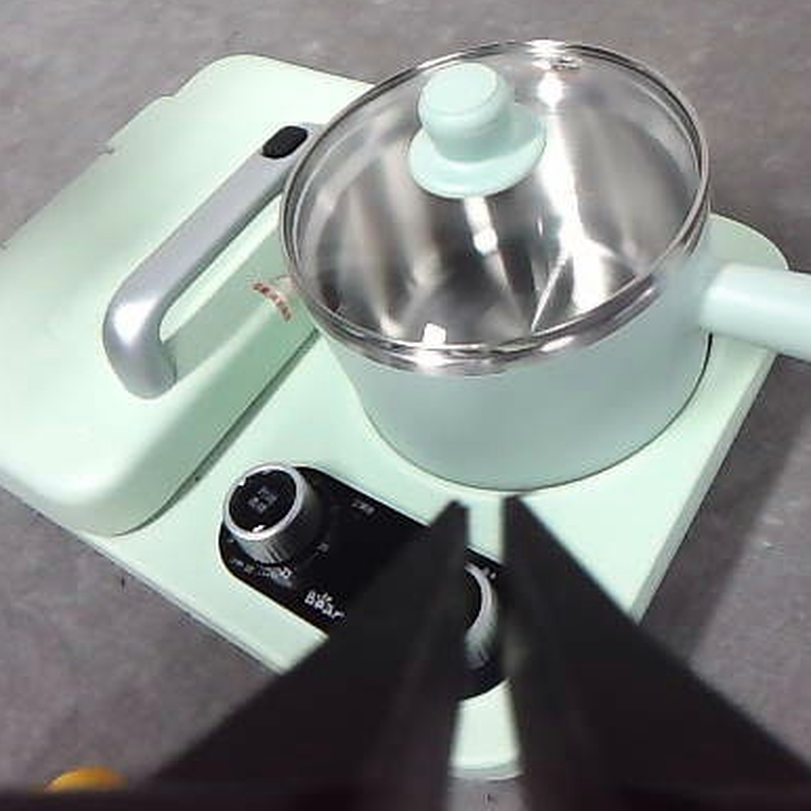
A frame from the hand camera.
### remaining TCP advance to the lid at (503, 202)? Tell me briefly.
Close to 8.2 inches.

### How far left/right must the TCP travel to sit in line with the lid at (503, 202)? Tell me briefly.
About 0.3 inches right.

